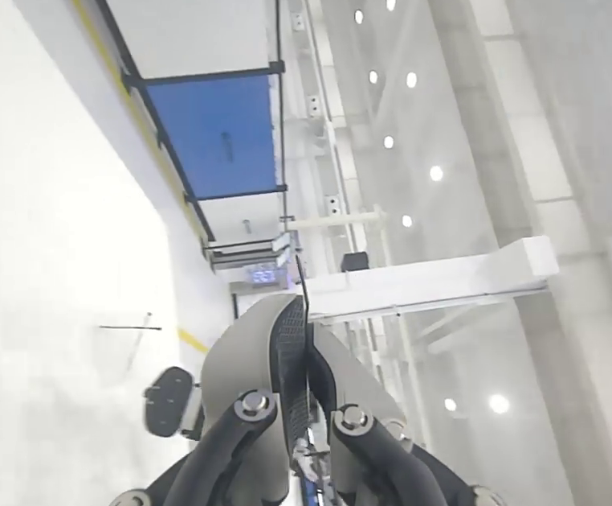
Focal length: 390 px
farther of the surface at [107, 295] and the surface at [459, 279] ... The surface at [459, 279].
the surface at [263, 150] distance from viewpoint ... 10.0 feet.
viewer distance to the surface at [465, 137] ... 14.6 feet.
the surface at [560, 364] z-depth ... 10.7 feet.
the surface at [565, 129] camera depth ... 11.2 feet.
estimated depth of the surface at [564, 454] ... 10.0 feet.
